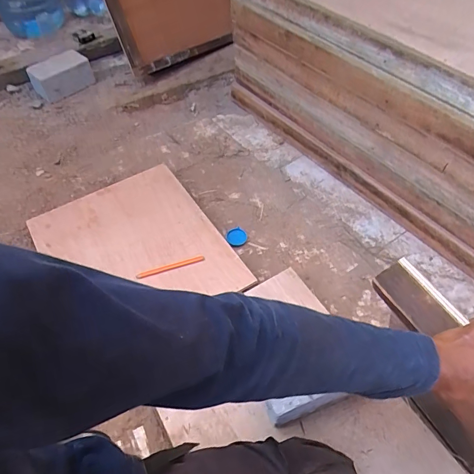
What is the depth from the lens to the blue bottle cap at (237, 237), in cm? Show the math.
Opposite edges: (225, 237), (247, 237)
True size parallel to the image plane: about 6.0 cm
Size in the image = 247 - 225 = 22 px
Focal length: about 390 px
Distance = focal length * true size / size in the image = 390 * 6.0 / 22 = 106.4 cm
